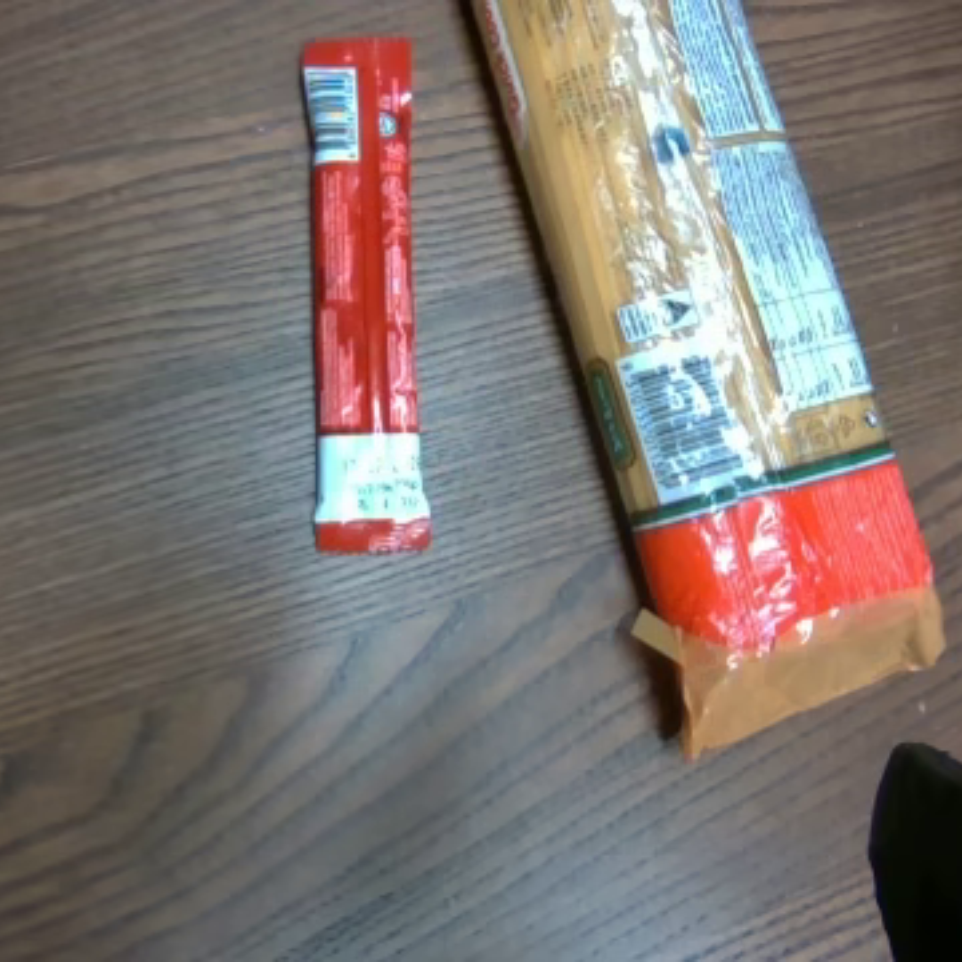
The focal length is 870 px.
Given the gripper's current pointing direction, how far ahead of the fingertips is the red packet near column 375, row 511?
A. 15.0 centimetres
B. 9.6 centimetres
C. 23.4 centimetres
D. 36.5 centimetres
A
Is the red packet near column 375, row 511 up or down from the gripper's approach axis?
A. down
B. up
A
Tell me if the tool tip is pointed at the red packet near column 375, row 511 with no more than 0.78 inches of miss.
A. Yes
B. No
B
